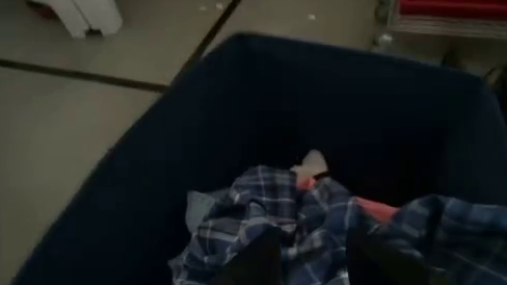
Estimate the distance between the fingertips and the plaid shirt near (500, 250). 16.1 centimetres
